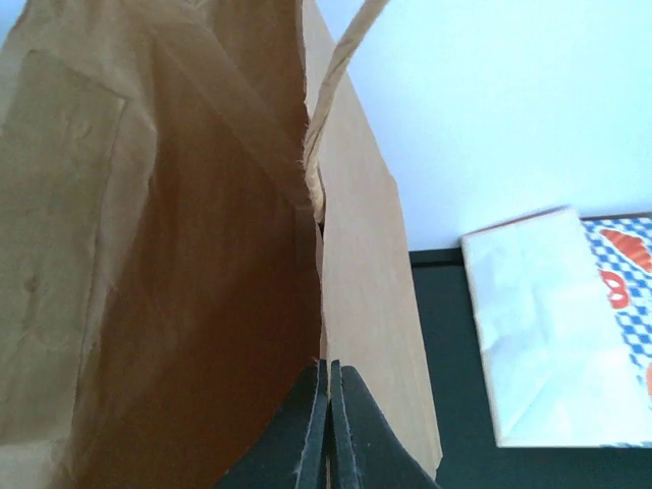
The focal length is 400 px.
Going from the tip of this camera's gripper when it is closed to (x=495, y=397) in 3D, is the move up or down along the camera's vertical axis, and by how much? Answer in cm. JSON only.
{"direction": "down", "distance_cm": 14.4}

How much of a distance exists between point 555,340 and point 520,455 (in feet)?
0.44

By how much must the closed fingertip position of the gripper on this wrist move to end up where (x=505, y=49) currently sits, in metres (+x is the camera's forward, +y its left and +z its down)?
(0.230, -0.146, -0.196)

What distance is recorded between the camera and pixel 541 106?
373mm

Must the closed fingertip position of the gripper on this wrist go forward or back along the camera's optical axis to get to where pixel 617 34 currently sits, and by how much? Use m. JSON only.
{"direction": "forward", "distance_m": 0.217}

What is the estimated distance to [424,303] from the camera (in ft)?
1.79

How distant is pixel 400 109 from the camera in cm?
37.1

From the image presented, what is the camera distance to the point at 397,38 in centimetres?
31.4

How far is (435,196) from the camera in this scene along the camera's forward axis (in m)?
0.48

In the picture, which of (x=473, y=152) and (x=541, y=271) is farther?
(x=541, y=271)

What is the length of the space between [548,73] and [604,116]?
9.1cm

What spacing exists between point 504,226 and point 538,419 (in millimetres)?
243

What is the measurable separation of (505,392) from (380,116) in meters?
0.34

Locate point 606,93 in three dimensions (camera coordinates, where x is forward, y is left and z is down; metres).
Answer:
(0.360, -0.255, -0.141)

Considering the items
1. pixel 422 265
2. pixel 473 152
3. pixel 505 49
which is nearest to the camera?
pixel 505 49

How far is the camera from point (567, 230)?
50.4cm

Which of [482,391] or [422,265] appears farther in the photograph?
[422,265]

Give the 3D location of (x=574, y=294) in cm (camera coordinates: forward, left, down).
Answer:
(46.8, -29.2, 5.6)

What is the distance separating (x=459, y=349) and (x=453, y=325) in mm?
33

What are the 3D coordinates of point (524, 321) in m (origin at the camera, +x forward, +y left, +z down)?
(0.483, -0.239, 0.090)

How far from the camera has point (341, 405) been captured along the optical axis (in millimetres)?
69

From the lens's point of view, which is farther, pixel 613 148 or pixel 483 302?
pixel 483 302

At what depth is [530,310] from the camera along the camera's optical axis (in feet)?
1.59

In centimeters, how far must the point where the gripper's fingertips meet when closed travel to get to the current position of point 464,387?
44.1

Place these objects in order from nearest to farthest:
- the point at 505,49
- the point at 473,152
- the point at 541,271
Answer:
the point at 505,49
the point at 473,152
the point at 541,271

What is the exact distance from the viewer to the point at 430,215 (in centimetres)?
51.8

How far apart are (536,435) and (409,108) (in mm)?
374
